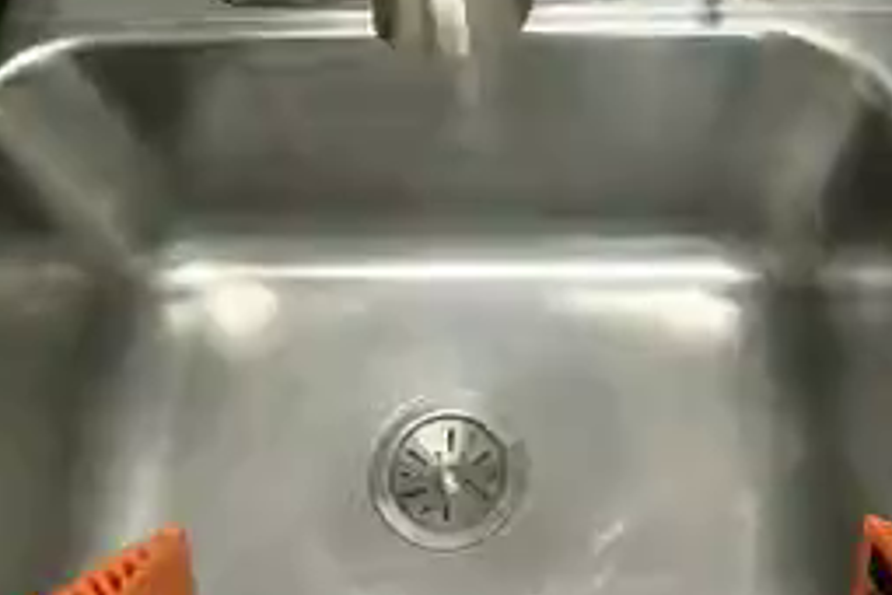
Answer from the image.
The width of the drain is 107 millimetres.
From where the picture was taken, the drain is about 613 millimetres away.
